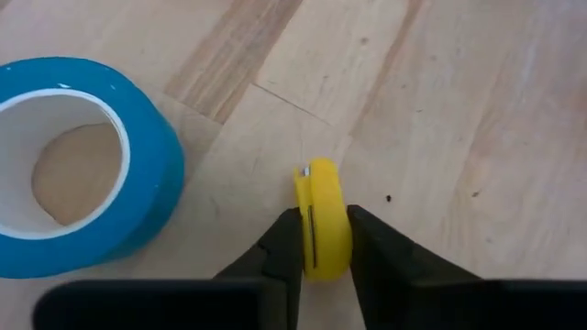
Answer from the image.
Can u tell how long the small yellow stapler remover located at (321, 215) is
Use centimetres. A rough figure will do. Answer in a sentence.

At full length, the small yellow stapler remover located at (321, 215) measures close to 4cm.

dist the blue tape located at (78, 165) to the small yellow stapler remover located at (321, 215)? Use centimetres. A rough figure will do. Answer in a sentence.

The vector from the blue tape located at (78, 165) to the small yellow stapler remover located at (321, 215) has a length of 9cm.

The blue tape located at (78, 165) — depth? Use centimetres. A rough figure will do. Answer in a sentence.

The camera sees the blue tape located at (78, 165) at a depth of 10cm.

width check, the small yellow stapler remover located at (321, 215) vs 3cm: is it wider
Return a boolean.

false

